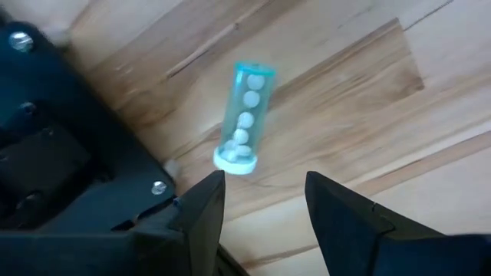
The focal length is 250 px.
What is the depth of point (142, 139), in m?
0.176
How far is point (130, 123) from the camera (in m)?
0.171
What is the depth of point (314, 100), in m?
0.152
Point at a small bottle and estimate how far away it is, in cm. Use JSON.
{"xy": [234, 156], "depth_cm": 15.5}
